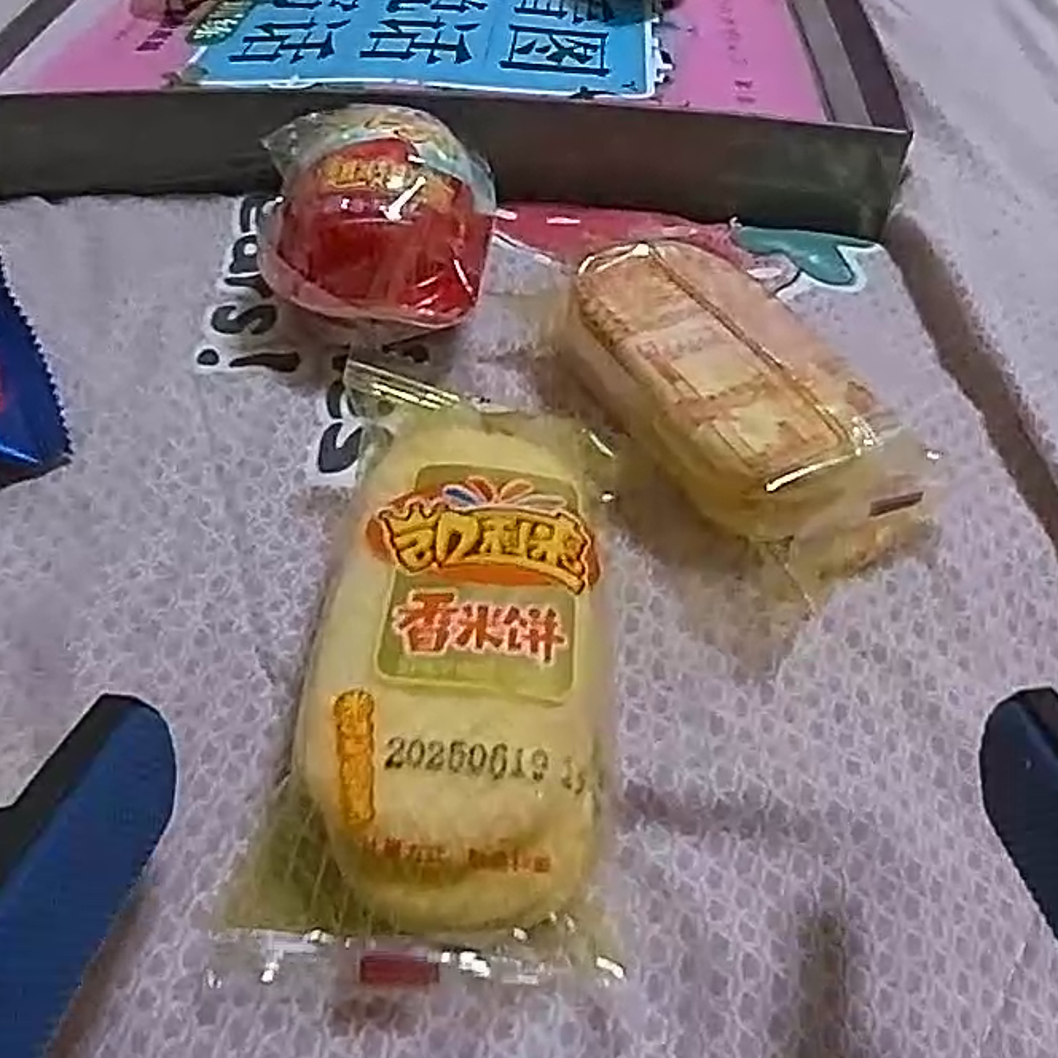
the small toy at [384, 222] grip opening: 4.9cm
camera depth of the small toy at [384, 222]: 20.1cm
